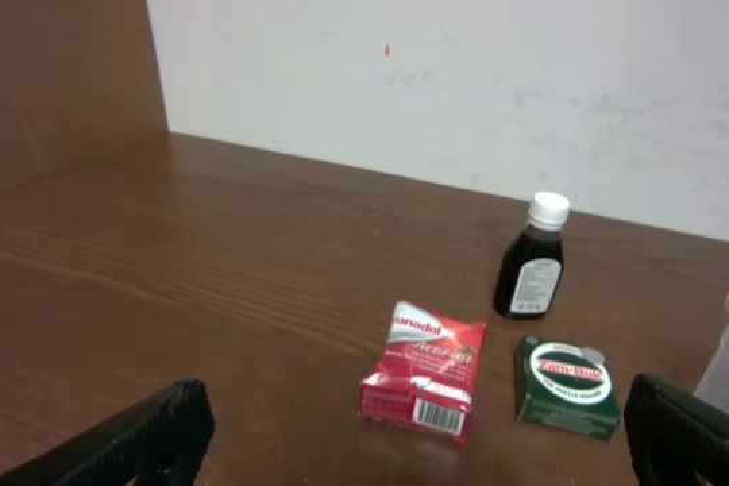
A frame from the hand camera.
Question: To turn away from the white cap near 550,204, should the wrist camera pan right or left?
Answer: Left

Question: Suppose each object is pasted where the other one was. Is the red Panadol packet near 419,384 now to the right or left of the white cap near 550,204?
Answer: Right

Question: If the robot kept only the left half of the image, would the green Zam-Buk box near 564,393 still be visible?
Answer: No

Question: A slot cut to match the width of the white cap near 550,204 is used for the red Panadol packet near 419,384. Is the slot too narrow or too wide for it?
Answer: Too narrow

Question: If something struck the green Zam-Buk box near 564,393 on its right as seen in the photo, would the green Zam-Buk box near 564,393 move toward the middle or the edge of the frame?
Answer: The middle

